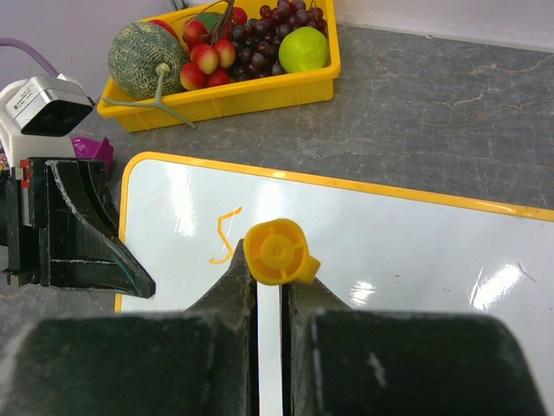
the spot at pixel [177, 86] vs the spot at pixel [180, 224] closest - The spot at pixel [180, 224]
depth at the spot at pixel [508, 248] - 171 millimeters
sensor-to-spot at pixel [72, 285] distance - 263 millimeters
true distance the spot at pixel [72, 285] to the spot at pixel [64, 243] - 33 millimeters
the spot at pixel [64, 243] depth estimate - 261 millimeters
the spot at pixel [154, 50] camera range - 491 millimeters
